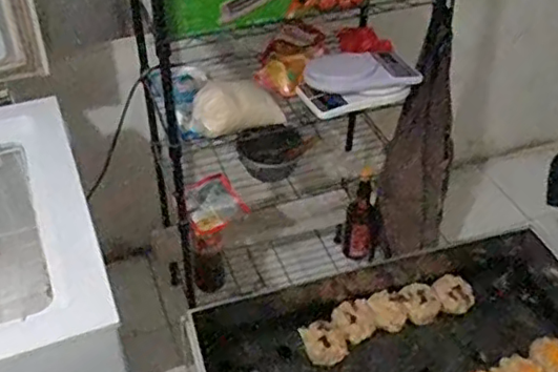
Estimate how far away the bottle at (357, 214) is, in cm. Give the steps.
Edge pixels: (365, 168), (359, 260)
Actual span ~ 23.0 cm
Apparent span = sqrt((365 - 359)**2 + (260 - 168)**2) = 92 px
Focal length ~ 630 px
Depth = focal length * actual span / apparent span = 630 * 23.0 / 92 = 157.5 cm
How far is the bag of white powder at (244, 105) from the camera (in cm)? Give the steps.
Edge pixels: (191, 121), (277, 103)
Actual span ~ 16.7 cm
Apparent span = sqrt((277 - 191)**2 + (121 - 103)**2) = 88 px
Depth = focal length * actual span / apparent span = 630 * 16.7 / 88 = 119.6 cm
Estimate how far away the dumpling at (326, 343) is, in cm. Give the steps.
Edge pixels: (316, 321), (333, 366)
Actual span ~ 5.0 cm
Apparent span = sqrt((333 - 316)**2 + (366 - 321)**2) = 48 px
Depth = focal length * actual span / apparent span = 630 * 5.0 / 48 = 65.6 cm
